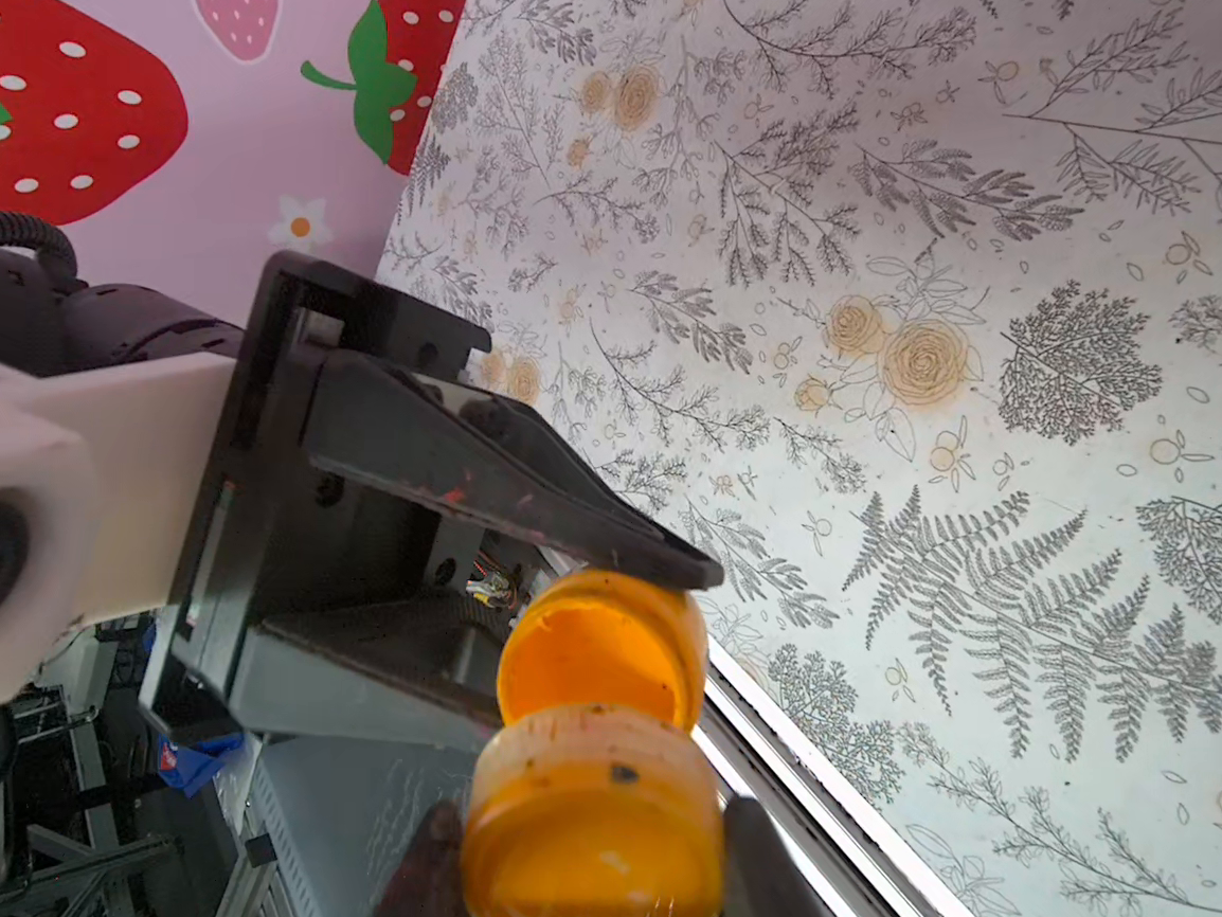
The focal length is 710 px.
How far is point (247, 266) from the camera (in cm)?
69.3
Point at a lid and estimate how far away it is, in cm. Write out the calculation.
Position in the image: (591, 853)
Edge pixels: (465, 838), (721, 838)
Span in the image = 721 - 465 = 256 px
Physical span ≈ 2.9 cm
Depth = focal length * physical span / span in the image = 710 * 2.9 / 256 = 8.0 cm
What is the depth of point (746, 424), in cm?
40.7
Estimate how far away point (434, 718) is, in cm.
13.2
